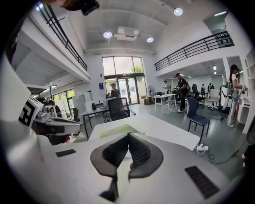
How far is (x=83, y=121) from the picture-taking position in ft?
4.871

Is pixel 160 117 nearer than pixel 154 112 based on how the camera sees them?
Yes

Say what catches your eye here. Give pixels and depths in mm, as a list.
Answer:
- folder (119, 129): 508 mm

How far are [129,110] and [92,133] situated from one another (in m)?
1.058

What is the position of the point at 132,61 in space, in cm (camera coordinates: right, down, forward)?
(35.5, -383.4, 492.5)

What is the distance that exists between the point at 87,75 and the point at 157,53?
20.825ft

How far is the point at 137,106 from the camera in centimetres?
448.2

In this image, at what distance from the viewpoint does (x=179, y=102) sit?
337.8cm

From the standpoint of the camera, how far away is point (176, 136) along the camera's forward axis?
329mm

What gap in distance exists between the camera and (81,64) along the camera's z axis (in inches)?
114.80

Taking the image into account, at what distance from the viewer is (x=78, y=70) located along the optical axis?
87.07 inches

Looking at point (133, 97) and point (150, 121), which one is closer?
point (150, 121)

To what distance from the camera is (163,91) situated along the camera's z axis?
5733 millimetres

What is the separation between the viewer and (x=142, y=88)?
5490 millimetres

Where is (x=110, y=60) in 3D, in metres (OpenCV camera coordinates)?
(-1.561, -3.521, 4.301)

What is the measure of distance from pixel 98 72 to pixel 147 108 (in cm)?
439.5

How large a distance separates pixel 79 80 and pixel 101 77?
171.2 centimetres

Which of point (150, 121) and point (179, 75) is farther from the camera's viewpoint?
point (179, 75)
